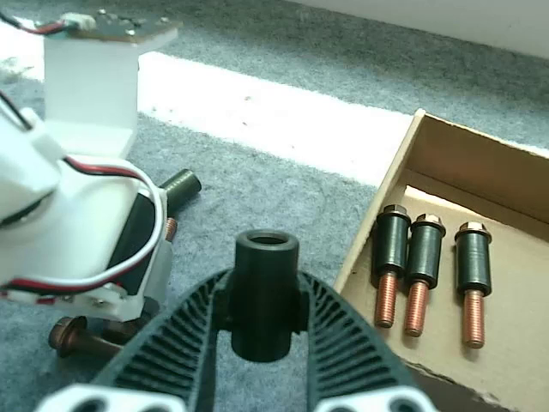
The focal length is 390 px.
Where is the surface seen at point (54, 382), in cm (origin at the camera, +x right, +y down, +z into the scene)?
(-10.8, 8.3, 18.2)

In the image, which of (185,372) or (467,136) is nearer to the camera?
(185,372)

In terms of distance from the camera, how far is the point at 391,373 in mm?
81

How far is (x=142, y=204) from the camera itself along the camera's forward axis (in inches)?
5.30

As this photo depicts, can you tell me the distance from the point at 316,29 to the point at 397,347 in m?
0.317

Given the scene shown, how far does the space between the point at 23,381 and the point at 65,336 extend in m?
0.029

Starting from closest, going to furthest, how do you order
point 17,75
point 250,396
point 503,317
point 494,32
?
1. point 250,396
2. point 503,317
3. point 17,75
4. point 494,32

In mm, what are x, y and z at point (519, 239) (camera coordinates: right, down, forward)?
(153, 21, 254)

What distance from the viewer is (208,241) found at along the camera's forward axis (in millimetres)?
234

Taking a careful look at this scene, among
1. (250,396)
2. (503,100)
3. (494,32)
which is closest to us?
(250,396)

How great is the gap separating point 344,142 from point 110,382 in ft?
0.820

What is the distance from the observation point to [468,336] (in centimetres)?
20.2

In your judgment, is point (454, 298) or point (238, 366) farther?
point (454, 298)

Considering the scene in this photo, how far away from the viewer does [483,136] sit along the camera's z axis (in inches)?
9.44

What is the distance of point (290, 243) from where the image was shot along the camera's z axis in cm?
11.9

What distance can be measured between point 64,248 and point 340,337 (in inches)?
3.28

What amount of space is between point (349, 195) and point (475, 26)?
262 millimetres

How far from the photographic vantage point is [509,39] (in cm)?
39.3

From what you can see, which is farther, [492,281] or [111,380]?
[492,281]

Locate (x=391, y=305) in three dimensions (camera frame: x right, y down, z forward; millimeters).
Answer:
(57, 53, 207)

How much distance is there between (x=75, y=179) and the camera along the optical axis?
0.404 feet

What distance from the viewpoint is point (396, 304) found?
0.219 metres

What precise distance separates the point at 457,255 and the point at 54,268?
20.9 cm
